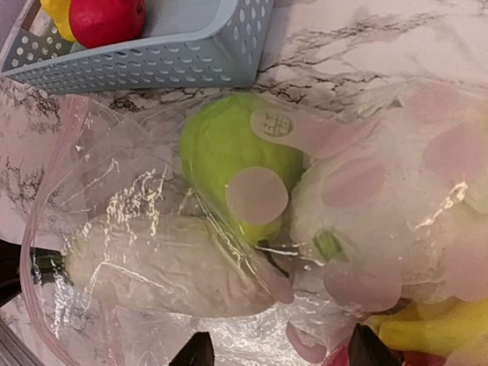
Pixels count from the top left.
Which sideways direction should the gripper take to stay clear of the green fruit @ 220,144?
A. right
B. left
A
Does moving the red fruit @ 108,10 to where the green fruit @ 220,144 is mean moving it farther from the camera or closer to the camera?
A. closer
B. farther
A
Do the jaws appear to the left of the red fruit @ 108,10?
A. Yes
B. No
B
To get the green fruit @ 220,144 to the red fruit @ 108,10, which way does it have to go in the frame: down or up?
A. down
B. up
B
